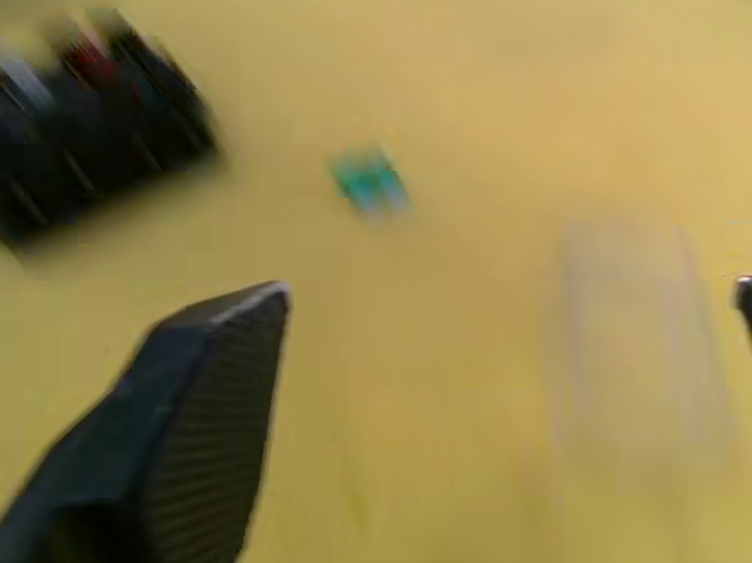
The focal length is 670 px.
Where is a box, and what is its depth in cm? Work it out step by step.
Location: (66, 119)
Opposite edges: (27, 58), (91, 213)
Apparent size = √((91 − 27)² + (213 − 58)²) = 168 px
Physical size ≈ 4.5 cm
Distance from the camera = focal length × physical size ÷ apparent size = 670 × 4.5 ÷ 168 = 17.9 cm
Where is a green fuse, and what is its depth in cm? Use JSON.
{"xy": [367, 180], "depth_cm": 21.0}
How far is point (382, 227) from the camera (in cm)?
19.7
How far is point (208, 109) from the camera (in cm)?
22.0
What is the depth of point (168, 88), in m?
0.18
